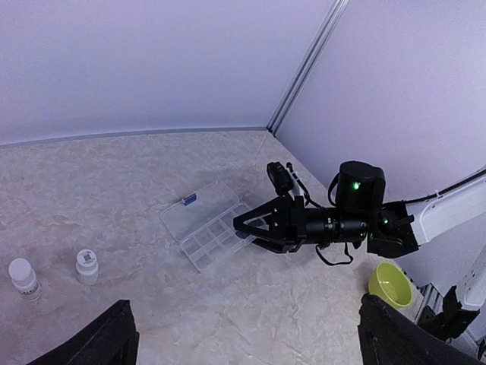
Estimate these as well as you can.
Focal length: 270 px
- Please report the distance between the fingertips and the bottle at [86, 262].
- ~26.4 centimeters
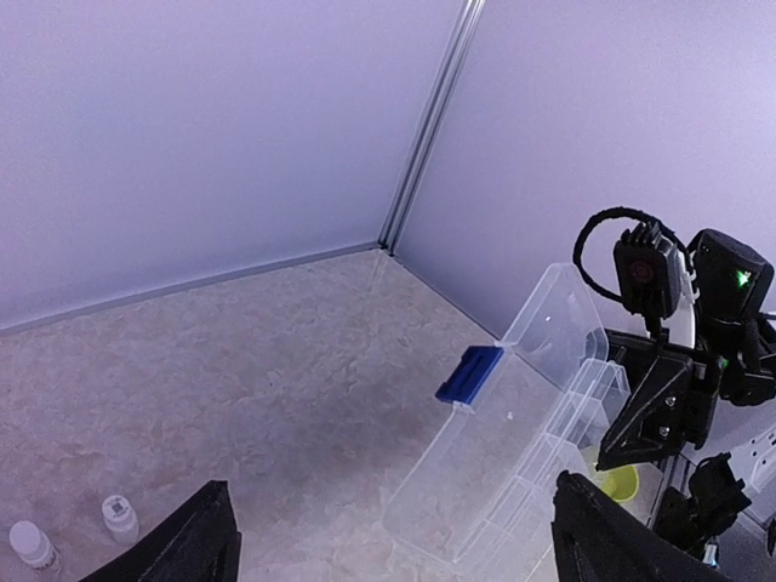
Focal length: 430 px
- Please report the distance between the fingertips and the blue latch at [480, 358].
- ~7.1 centimeters
